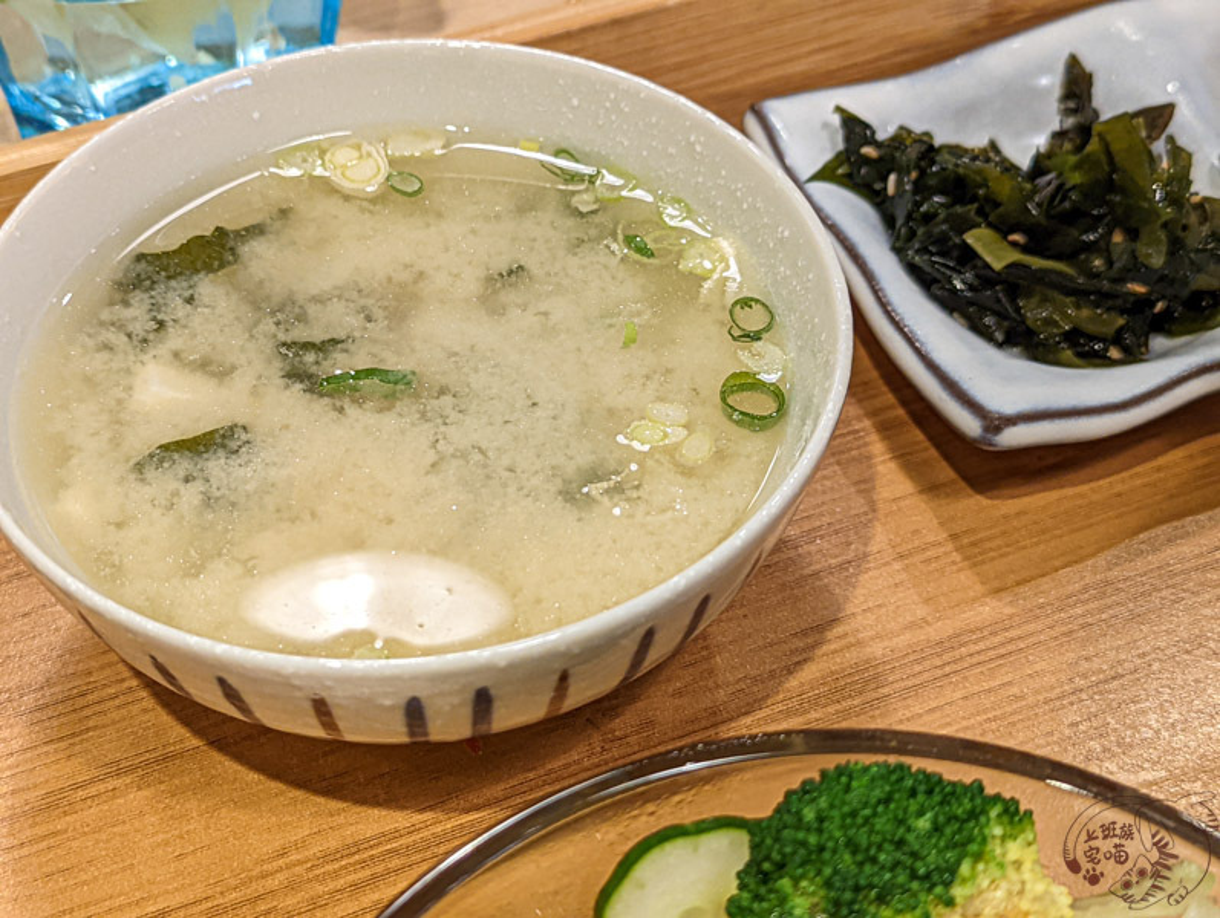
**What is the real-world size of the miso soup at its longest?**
10.8 centimeters.

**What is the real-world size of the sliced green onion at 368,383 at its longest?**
1.4 centimeters.

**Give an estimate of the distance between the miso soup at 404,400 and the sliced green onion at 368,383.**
0.6 centimeters.

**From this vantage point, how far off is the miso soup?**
23.9 centimeters.

